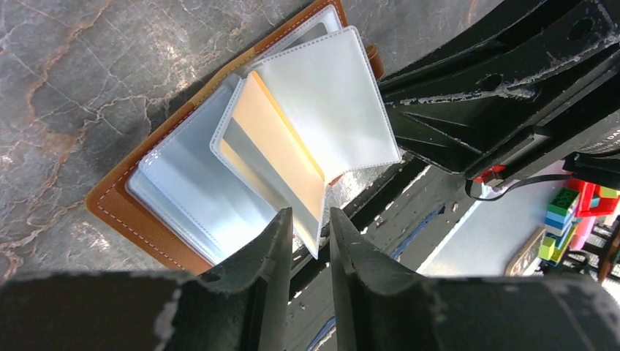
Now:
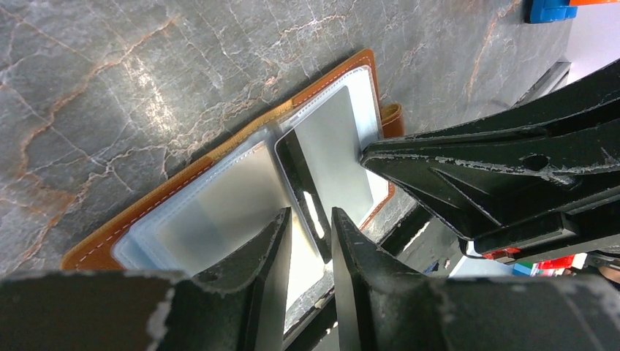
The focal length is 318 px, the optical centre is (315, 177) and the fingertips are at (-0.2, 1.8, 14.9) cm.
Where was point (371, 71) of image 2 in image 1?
[337, 13]
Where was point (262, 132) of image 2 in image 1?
[231, 78]
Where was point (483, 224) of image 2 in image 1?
[467, 155]
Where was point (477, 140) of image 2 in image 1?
[436, 73]
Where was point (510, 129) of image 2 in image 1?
[465, 51]
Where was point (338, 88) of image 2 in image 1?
[301, 33]
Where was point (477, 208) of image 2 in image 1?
[456, 142]
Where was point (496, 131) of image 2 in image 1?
[452, 56]
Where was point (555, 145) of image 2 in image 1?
[507, 60]
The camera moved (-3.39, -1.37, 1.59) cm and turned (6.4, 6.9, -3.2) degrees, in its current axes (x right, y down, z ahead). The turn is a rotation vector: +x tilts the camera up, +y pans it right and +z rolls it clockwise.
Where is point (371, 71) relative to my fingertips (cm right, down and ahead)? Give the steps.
In image 1: (337, 13)
Lens distortion: small
Corrected for the turn = (337, 13) rotated by (-6.4, -6.9, 3.2) degrees = (306, 56)
Parallax in x = 306 - 371 = -65 px
Pixels from centre = 306 - 315 = -9 px
Depth = (focal length * move right - pixels from centre * move ahead) / parallax = (318 * (-3.39) - (-9) * 1.59) / (-65) = (-1078.02 - (-14.31)) / (-65) = -1063.71 / (-65) = 16.4 cm
Right of the camera = (x - centre x) * depth / focal length = (371 - 315) * 16.4 / 318 = 2.9 cm
Down from the camera = (y - centre y) * depth / focal length = (71 - 177) * 16.4 / 318 = -5.5 cm
From the fingertips = (right, down, depth) - fingertips = (2.9, -5.5, 16.4) - (-0.2, 1.8, 14.9) = (3.1, -7.3, 1.5) cm
If I closed now, would that point be between the fingertips? no
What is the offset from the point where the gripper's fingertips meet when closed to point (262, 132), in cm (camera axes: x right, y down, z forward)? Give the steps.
In image 1: (231, 78)
Lens distortion: small
Corrected for the turn = (231, 78) rotated by (-6.4, -6.9, 3.2) degrees = (196, 107)
Parallax in x = 196 - 262 = -66 px
Pixels from centre = 196 - 315 = -119 px
Depth = (focal length * move right - pixels from centre * move ahead) / parallax = (318 * (-3.39) - (-119) * 1.59) / (-66) = (-1078.02 - (-189.21)) / (-66) = -888.81 / (-66) = 13.5 cm
Right of the camera = (x - centre x) * depth / focal length = (262 - 315) * 13.5 / 318 = -2.2 cm
Down from the camera = (y - centre y) * depth / focal length = (132 - 177) * 13.5 / 318 = -1.9 cm
From the fingertips = (right, down, depth) - fingertips = (-2.2, -1.9, 13.5) - (-0.2, 1.8, 14.9) = (-2.0, -3.7, -1.4) cm
If I closed now, would that point be between the fingertips? no
